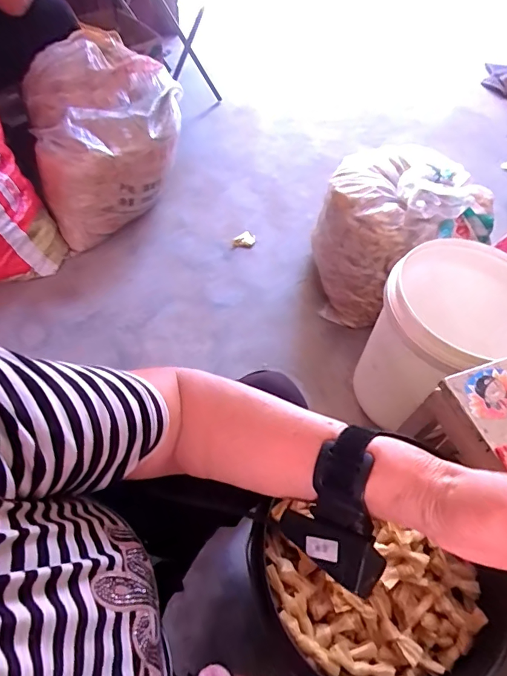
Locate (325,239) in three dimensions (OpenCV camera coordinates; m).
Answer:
(0.183, -0.253, 1.121)

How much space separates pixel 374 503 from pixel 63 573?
18.8cm

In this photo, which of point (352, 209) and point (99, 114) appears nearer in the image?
point (352, 209)

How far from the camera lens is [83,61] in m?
1.091

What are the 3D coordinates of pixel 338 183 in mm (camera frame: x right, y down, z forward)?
(204, -371, 1055)

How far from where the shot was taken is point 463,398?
21.72 inches

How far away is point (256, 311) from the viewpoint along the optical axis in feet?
3.775

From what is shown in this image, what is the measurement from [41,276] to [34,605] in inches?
42.40

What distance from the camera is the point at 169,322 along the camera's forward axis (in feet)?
3.681

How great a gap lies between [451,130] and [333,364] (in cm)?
128.5

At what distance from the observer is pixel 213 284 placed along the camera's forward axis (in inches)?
48.31

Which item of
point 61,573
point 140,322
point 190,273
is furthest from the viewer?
point 190,273

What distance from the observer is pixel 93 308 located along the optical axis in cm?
113.5

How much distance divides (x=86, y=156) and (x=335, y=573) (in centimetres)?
109.2

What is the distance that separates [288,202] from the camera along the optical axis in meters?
1.446

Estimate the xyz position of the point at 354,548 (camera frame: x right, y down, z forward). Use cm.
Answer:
(6.4, 13.3, 27.7)

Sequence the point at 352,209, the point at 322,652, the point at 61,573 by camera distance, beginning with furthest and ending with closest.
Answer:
the point at 352,209 > the point at 322,652 > the point at 61,573

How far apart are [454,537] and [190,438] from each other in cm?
18.6

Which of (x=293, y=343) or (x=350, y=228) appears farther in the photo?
(x=293, y=343)

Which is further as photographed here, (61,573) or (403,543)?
(403,543)

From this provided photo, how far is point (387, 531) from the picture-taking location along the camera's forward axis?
1.797 feet

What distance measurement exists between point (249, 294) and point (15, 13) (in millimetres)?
843

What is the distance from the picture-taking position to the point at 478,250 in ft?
2.800
